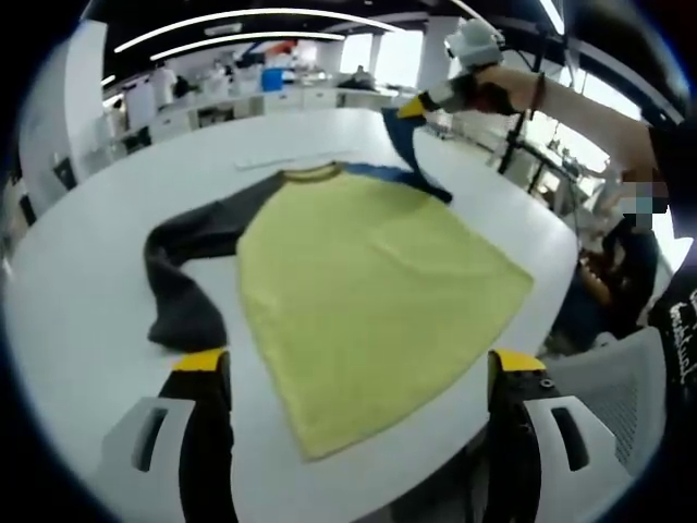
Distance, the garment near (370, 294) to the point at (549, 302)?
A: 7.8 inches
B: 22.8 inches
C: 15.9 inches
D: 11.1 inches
D
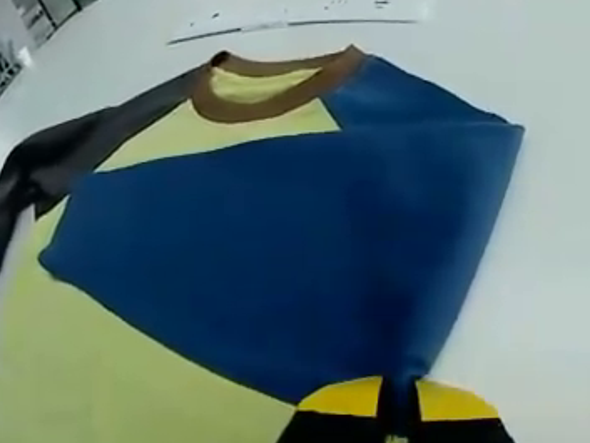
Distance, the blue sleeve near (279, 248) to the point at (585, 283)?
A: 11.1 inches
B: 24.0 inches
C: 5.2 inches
C
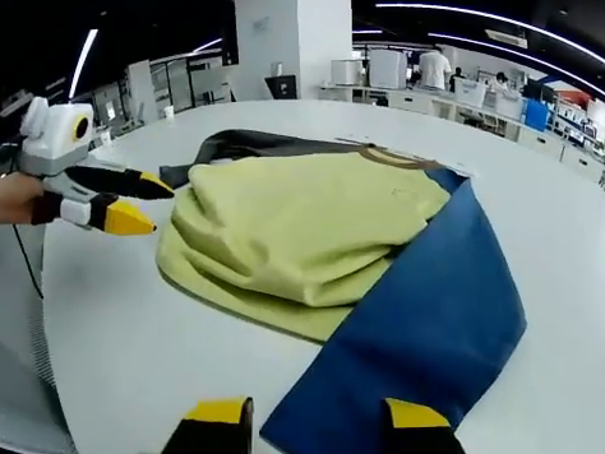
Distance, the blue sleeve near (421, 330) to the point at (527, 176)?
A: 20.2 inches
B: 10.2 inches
A
